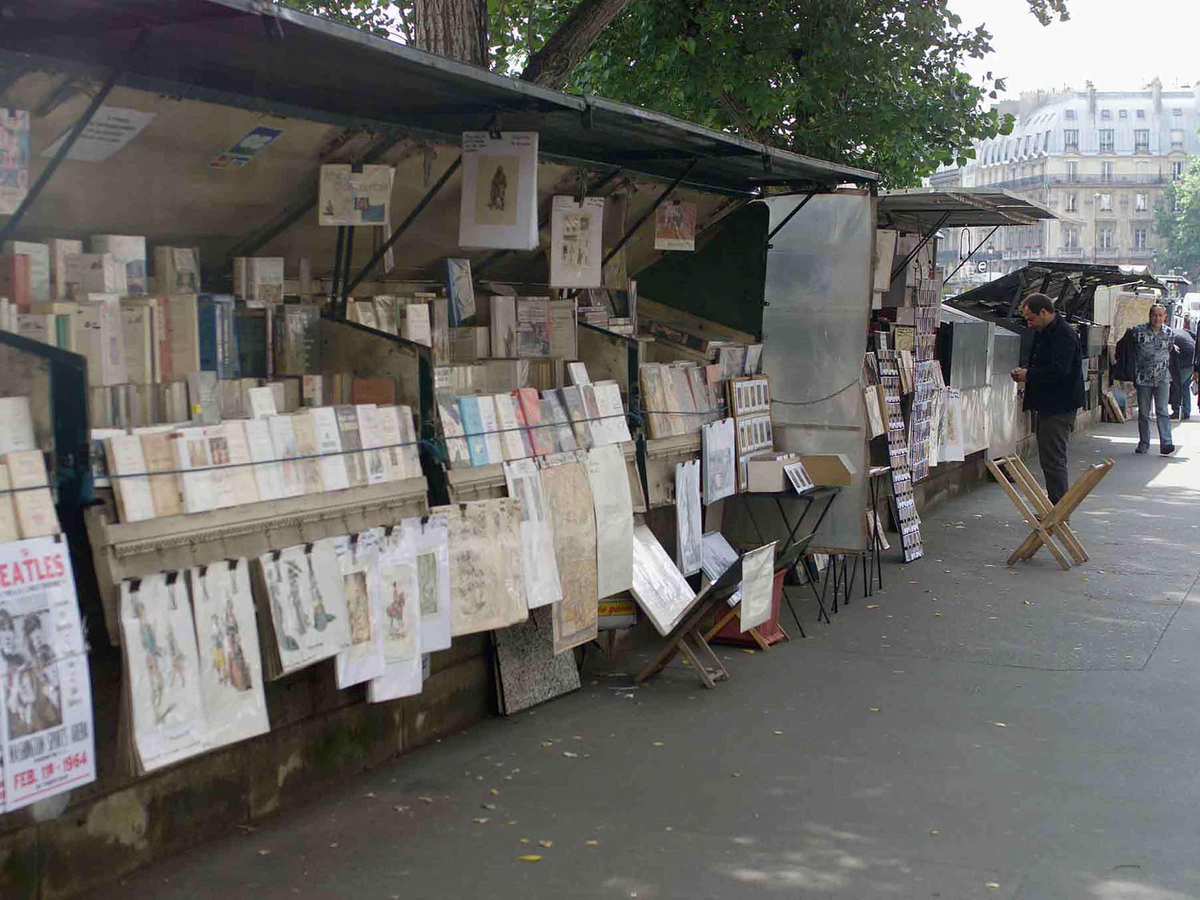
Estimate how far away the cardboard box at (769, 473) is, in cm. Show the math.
Opposite edges: (746, 462), (799, 462)
Physical span ≈ 33.0 cm
Span in pixels = 799 - 746 = 53 px
Focal length ≈ 1360 px
Distance = focal length · physical span / span in pixels = 1360 · 33.0 / 53 = 846.8 cm
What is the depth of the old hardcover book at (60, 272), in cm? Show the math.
Opposite edges: (58, 238), (63, 299)
Physical span ≈ 20.5 cm
Span in pixels = √((63 - 58)² + (299 - 238)²) = 61 px
Distance = focal length · physical span / span in pixels = 1360 · 20.5 / 61 = 457.0 cm
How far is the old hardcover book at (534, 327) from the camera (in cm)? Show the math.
Opposite edges: (532, 296), (532, 357)
Physical span ≈ 31.6 cm
Span in pixels = 357 - 296 = 61 px
Distance = focal length · physical span / span in pixels = 1360 · 31.6 / 61 = 704.5 cm
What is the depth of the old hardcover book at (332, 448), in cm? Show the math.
Opposite edges: (320, 407), (336, 490)
Physical span ≈ 31.6 cm
Span in pixels = √((336 - 320)² + (490 - 407)²) = 85 px
Distance = focal length · physical span / span in pixels = 1360 · 31.6 / 85 = 505.6 cm
